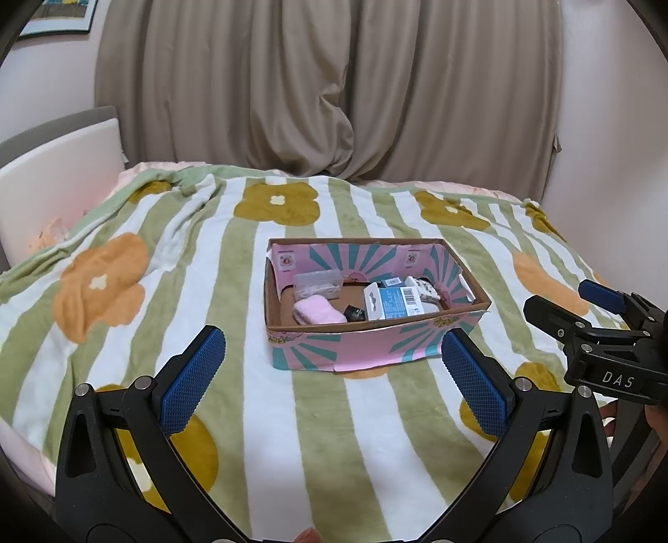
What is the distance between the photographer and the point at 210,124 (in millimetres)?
839

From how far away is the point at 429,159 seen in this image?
1.05 m

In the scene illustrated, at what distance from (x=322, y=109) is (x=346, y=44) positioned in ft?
0.87

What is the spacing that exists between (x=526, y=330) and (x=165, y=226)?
32.67 inches

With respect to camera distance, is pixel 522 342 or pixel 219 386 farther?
pixel 522 342

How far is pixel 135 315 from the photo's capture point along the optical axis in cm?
35.6

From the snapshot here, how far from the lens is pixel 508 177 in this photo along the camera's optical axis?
1.06 meters

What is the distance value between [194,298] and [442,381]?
437mm

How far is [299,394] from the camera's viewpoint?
1.001 feet

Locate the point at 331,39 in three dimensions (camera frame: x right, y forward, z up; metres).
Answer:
(-0.008, 0.648, 0.738)

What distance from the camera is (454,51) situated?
0.74 metres

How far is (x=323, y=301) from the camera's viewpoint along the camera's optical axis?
0.39 meters

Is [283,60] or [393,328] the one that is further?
[283,60]

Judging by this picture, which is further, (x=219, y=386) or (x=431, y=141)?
(x=431, y=141)

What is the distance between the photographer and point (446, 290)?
0.44 metres

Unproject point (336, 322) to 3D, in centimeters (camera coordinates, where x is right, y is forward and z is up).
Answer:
(0.4, 35.8, -9.4)

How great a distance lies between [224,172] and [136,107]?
611 millimetres
